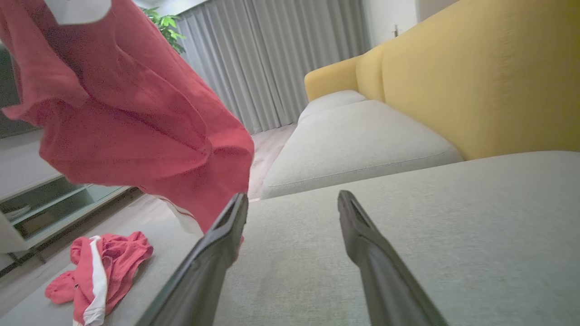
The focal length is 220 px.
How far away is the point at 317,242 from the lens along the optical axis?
289mm

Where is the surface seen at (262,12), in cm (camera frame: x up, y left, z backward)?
(241.3, 40.5, -313.5)

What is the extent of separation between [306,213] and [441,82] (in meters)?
0.600

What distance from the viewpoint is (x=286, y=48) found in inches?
129.06

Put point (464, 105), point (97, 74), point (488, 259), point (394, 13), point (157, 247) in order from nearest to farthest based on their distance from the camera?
point (97, 74), point (488, 259), point (157, 247), point (464, 105), point (394, 13)

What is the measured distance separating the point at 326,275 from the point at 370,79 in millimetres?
1715

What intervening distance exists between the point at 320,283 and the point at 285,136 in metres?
2.710

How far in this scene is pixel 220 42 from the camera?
3.362 meters

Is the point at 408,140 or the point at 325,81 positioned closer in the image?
the point at 408,140

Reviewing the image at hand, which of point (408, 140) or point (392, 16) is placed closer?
point (408, 140)

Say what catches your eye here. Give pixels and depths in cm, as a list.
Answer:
- garment (113, 104): 15.5 cm
- yellow backrest (475, 77): 48.2 cm

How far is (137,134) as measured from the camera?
6.63 inches

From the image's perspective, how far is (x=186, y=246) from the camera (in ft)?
1.231

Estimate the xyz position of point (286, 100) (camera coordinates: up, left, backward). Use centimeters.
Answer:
(129.9, 7.0, -359.2)

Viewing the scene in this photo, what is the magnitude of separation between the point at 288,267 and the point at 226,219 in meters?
0.193

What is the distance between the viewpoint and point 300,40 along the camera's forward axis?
126.49 inches

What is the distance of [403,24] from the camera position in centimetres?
165.9

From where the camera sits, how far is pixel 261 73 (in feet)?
11.395
